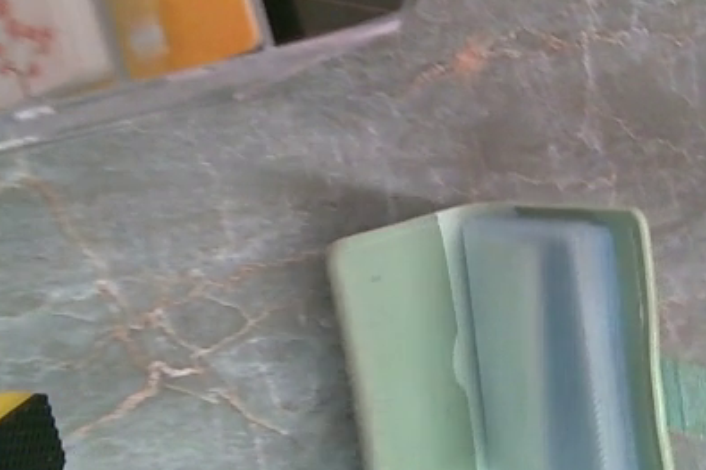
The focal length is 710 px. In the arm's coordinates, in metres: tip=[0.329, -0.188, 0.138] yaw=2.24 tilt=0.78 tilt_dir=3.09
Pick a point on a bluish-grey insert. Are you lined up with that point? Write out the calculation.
Bluish-grey insert: pixel (574, 383)
Where the gripper would land if it went straight down: (165, 334)
Error right in the picture ≈ 0.098 m
Error up in the picture ≈ -0.015 m
Picture right, in the arm's axes = (cos(yaw), sin(yaw)) = (cos(2.24), sin(2.24)) = (-0.620, 0.784)
Picture up, in the arm's axes = (-sin(yaw), cos(yaw)) = (-0.784, -0.620)
Move = error right × picture right + error up × picture up = 0.098 × (-0.620, 0.784) + (-0.015) × (-0.784, -0.620) = (-0.049, 0.086) m
Target = tip + move = (0.329, -0.188) + (-0.049, 0.086) = (0.280, -0.102) m
Distance to move = √((-0.049)² + 0.086²) = 0.099 m
Lined up (within 0.02 m)? 0.099 ≥ 0.02, so no
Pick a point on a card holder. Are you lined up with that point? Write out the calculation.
Card holder: pixel (411, 419)
Where the gripper would land if it went straight down: (165, 334)
Error right in the picture ≈ 0.074 m
Error up in the picture ≈ -0.031 m
Picture right, in the arm's axes = (cos(yaw), sin(yaw)) = (cos(2.24), sin(2.24)) = (-0.620, 0.784)
Picture up, in the arm's axes = (-sin(yaw), cos(yaw)) = (-0.784, -0.620)
Move = error right × picture right + error up × picture up = 0.074 × (-0.620, 0.784) + (-0.031) × (-0.784, -0.620) = (-0.022, 0.077) m
Target = tip + move = (0.329, -0.188) + (-0.022, 0.077) = (0.307, -0.111) m
Distance to move = √((-0.022)² + 0.077²) = 0.080 m
Lined up (within 0.02 m)? 0.080 ≥ 0.02, so no
